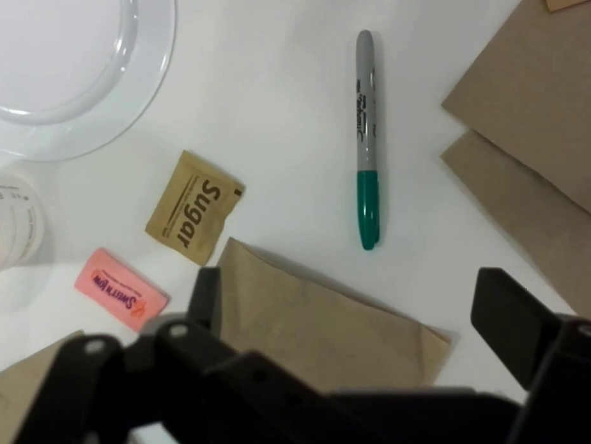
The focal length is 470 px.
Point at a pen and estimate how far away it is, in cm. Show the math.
Location: (366, 87)
Endpoints: (364, 30), (369, 249)
Apparent size = sqrt((369 - 364)^2 + (249 - 30)^2) = 219 px
Real size ≈ 13.8 cm
Distance = focal length * real size / apparent size = 470 * 13.8 / 219 = 29.6 cm
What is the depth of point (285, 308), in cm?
32.2
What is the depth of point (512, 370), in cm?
13.5
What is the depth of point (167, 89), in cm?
31.5
